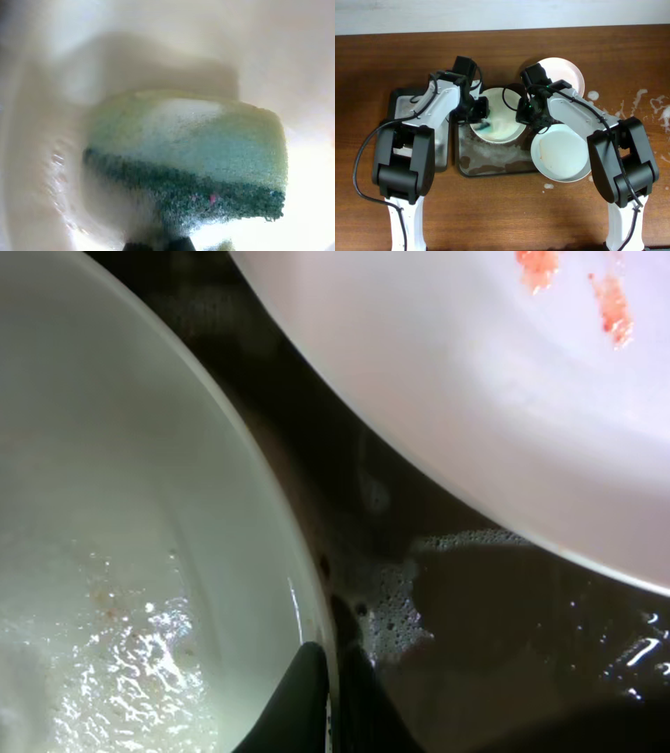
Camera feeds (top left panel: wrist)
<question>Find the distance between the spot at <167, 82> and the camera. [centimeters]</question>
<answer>9 centimeters.</answer>
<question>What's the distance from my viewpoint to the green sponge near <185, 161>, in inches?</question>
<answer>3 inches.</answer>
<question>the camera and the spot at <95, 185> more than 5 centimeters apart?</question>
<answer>Yes.</answer>
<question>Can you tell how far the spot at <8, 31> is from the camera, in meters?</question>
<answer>0.07 meters.</answer>
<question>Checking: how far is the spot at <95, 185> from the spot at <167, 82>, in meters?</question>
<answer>0.04 meters.</answer>
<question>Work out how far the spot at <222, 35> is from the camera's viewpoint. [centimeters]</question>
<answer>9 centimeters.</answer>
